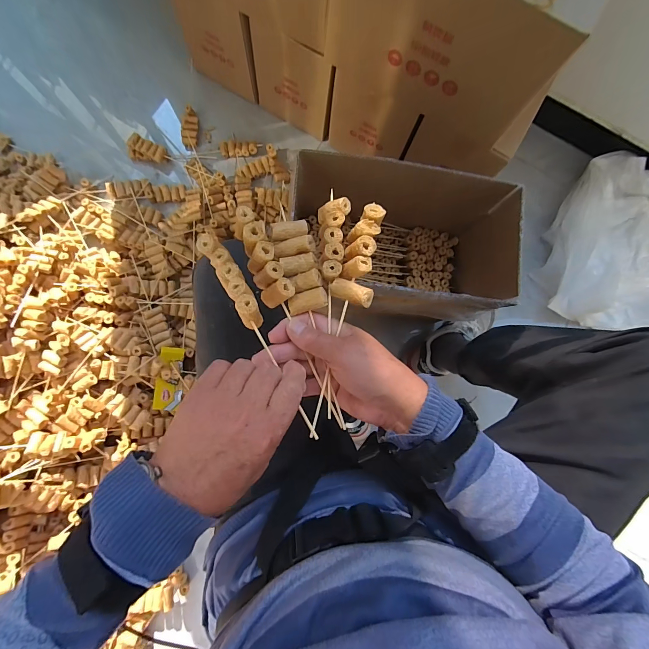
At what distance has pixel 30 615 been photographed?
195 mm

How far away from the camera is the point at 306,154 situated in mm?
528

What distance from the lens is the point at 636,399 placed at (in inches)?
13.61

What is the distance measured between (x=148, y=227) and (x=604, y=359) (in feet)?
2.95

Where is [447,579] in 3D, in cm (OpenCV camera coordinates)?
(9.3, 19.4, 25.0)

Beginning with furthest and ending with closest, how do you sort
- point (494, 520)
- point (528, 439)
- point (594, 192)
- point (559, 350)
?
point (594, 192), point (559, 350), point (528, 439), point (494, 520)

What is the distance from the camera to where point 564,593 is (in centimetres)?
25.5

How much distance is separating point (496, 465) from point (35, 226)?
942mm

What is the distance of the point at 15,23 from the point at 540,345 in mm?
1467

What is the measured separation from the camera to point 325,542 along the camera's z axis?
11.49 inches

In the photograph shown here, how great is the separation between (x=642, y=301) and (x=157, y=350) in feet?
3.96

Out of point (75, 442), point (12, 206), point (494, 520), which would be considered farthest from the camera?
point (12, 206)

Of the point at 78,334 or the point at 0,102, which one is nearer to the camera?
the point at 78,334

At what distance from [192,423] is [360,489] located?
7.80 inches

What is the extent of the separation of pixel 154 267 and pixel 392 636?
0.76 meters

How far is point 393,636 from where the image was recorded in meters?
0.20

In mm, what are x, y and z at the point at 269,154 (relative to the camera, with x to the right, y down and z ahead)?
(-136, -422, 818)

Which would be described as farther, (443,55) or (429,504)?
(443,55)

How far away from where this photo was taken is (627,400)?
35.0cm

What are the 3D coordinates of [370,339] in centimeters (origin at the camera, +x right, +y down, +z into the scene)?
(4.1, 1.4, 29.2)

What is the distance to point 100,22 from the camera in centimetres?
89.2

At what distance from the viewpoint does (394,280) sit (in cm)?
73.8
